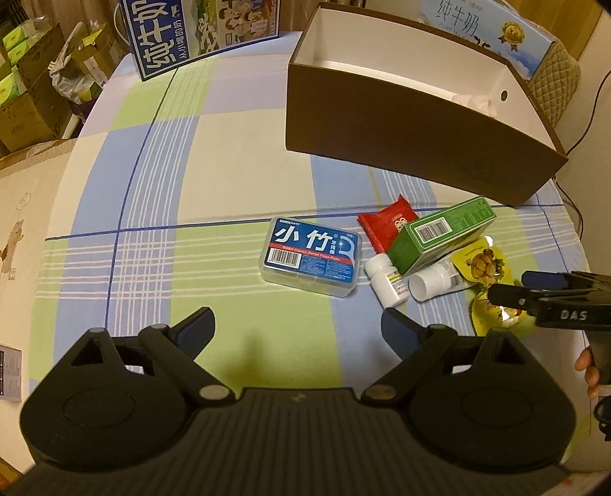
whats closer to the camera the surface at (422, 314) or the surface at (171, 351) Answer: Looks like the surface at (171, 351).
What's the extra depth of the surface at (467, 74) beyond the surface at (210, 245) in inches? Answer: It's 4.0 inches deeper.
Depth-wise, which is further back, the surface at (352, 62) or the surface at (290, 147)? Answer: That's the surface at (352, 62).
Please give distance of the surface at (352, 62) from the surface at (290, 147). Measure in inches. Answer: It comes to 9.7 inches.
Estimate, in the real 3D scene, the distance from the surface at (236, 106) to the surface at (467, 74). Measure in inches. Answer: Around 15.6 inches.
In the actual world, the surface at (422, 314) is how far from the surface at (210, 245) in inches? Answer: The distance is about 8.5 inches.
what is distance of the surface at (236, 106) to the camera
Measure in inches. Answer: Somewhere near 14.0 inches.
